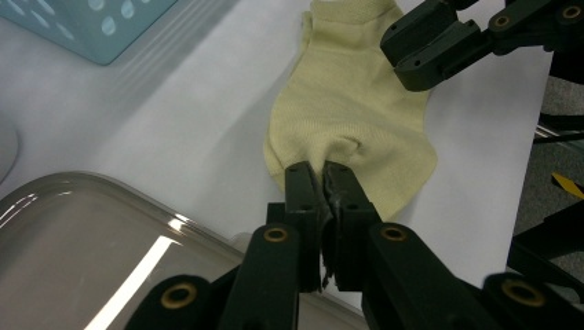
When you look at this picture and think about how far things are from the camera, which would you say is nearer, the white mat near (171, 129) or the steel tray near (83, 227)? the steel tray
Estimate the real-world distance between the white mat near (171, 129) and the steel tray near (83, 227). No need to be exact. ~62 millimeters
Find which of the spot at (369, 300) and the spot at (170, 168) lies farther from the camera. the spot at (170, 168)
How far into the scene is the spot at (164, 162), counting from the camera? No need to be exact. ~153 millimeters
